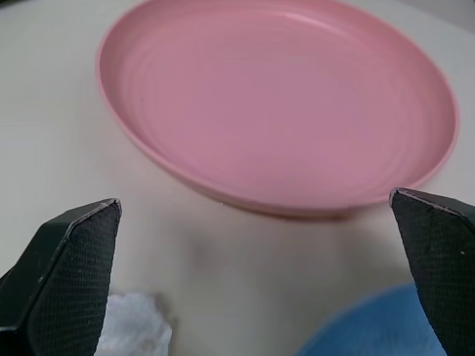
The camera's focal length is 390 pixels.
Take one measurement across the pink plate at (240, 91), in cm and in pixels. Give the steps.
True size ≈ 19.2 cm
Endpoints: (97, 61), (455, 138)
Size in pixels = √((455 - 97)² + (138 - 61)²) = 366 px
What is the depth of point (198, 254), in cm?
16.0
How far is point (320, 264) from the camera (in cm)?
16.5
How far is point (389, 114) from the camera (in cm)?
23.9
